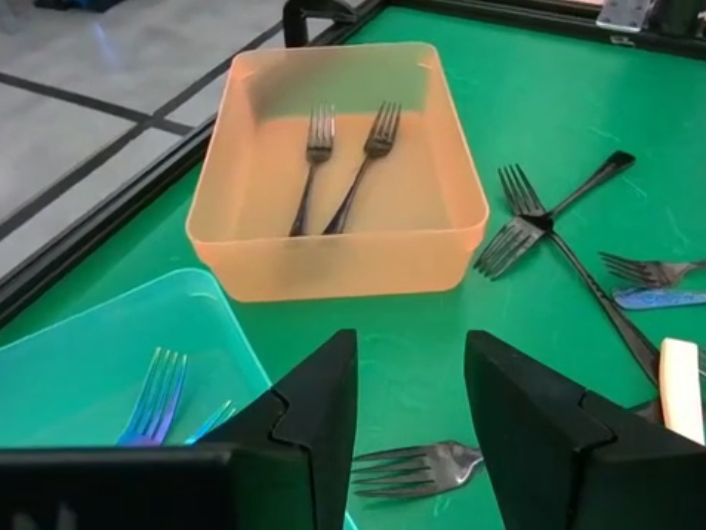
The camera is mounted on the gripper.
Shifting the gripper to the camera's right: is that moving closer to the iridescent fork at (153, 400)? no
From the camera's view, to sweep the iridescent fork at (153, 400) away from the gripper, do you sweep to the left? yes
